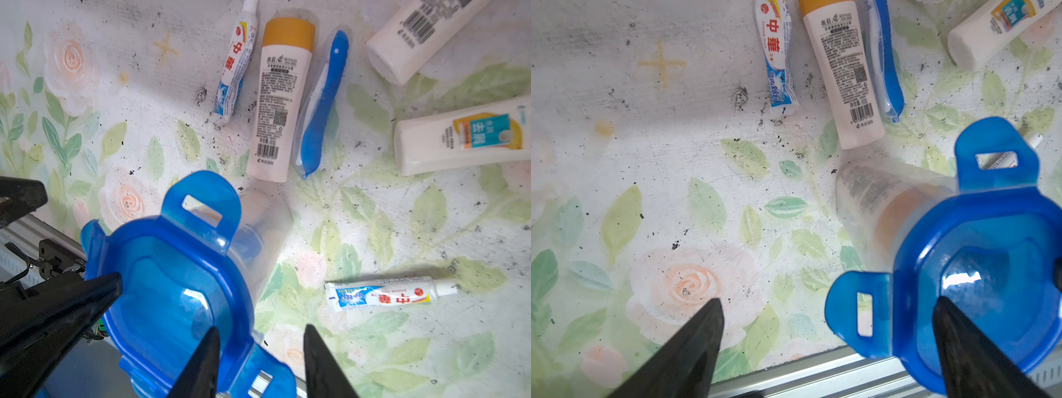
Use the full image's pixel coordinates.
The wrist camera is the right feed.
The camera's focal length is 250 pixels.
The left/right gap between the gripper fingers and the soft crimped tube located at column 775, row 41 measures 4.1 cm to the left.
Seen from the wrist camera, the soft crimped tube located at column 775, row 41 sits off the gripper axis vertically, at 8.2 cm up.
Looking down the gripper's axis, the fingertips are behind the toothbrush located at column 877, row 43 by 16.4 cm.
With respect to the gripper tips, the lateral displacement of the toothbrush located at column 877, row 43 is 3.8 cm to the right.
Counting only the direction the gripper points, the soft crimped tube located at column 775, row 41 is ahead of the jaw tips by 14.5 cm.
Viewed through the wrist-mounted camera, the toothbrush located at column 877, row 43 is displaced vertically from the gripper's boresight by 8.1 cm up.
